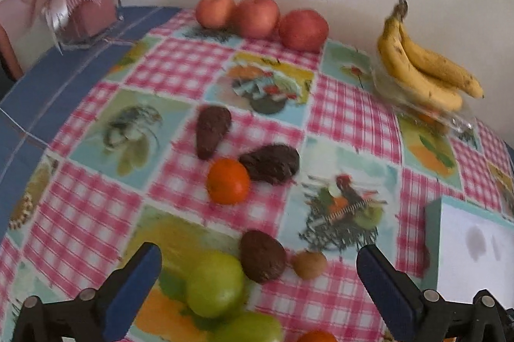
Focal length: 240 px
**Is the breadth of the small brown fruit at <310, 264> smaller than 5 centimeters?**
yes

